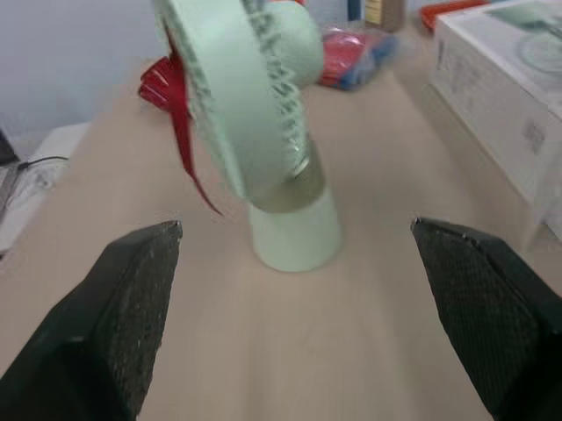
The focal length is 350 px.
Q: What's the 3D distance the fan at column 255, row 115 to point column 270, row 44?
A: 3 centimetres
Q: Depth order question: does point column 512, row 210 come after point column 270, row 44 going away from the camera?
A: yep
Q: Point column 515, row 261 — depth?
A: 7 centimetres
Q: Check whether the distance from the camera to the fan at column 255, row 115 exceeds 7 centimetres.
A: yep
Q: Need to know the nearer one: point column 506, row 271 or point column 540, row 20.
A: point column 506, row 271
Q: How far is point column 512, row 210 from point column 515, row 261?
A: 28 centimetres
